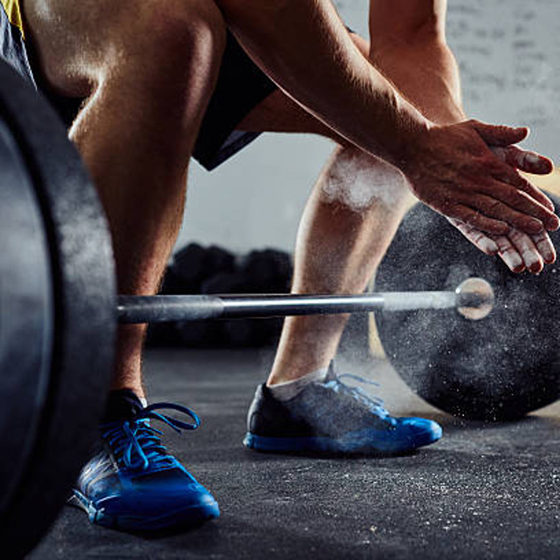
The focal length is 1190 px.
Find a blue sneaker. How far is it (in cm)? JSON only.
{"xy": [332, 421], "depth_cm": 170.4}
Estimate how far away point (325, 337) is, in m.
1.761
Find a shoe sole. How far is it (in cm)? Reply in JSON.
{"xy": [340, 443], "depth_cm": 167.9}
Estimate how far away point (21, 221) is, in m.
1.059
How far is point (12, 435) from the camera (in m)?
1.051
